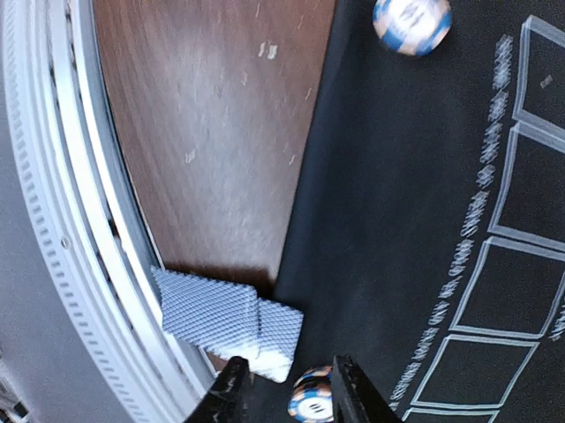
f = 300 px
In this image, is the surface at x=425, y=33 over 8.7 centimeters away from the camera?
yes
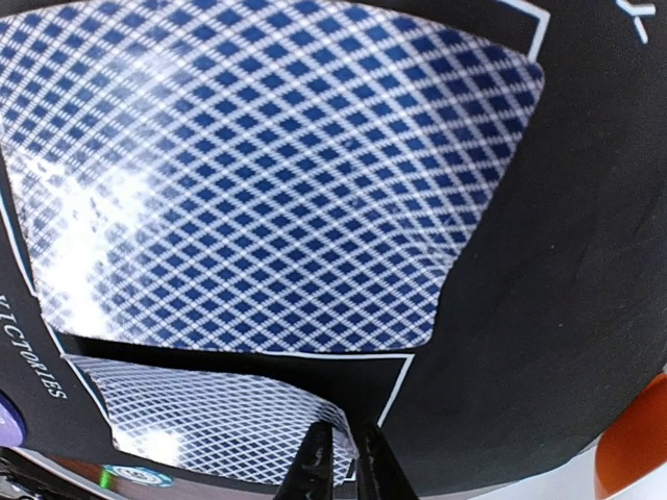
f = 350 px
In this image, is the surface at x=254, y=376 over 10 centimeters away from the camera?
no
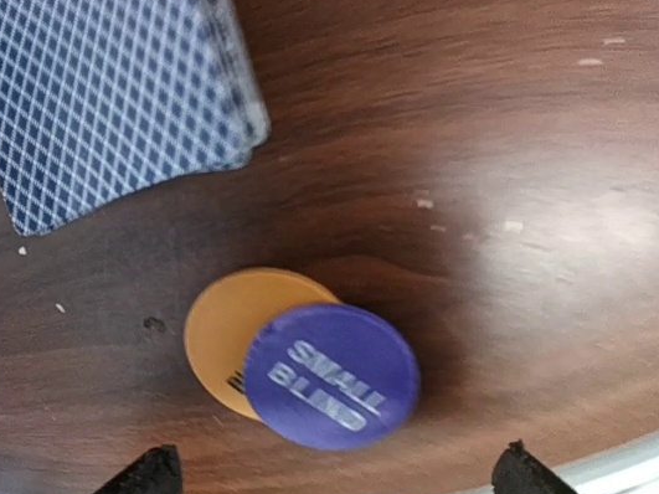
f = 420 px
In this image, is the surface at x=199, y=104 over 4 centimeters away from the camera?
yes
